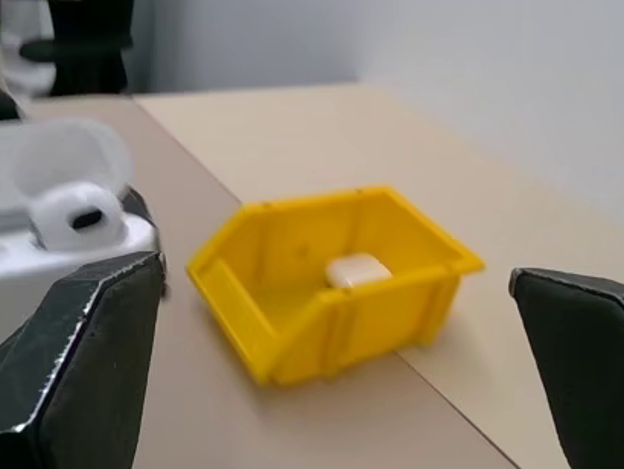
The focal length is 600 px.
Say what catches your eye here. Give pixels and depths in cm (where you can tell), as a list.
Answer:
- yellow bin (277, 315)
- white case (355, 270): 45.0 cm

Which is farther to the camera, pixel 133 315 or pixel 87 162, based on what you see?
pixel 87 162

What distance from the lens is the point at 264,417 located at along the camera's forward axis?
35.3 cm

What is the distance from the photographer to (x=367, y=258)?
1.546ft

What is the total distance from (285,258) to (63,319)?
1.198 ft

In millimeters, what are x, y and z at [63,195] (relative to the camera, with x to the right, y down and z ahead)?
(-48, -8, 114)

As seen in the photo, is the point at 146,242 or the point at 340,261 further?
the point at 340,261

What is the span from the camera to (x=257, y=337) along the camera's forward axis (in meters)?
0.361

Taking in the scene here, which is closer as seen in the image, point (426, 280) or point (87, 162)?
point (87, 162)

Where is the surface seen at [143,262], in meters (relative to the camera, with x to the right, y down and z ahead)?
(-0.026, 0.004, 0.093)

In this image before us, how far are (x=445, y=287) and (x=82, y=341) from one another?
34.5 centimetres

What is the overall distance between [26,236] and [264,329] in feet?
0.796

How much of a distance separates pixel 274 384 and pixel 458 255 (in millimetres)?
156

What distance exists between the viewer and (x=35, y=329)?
0.067m

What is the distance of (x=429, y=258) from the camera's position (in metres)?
0.458

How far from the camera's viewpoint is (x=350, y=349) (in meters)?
0.378

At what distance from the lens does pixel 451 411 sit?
38.5 centimetres

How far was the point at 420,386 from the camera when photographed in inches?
15.77
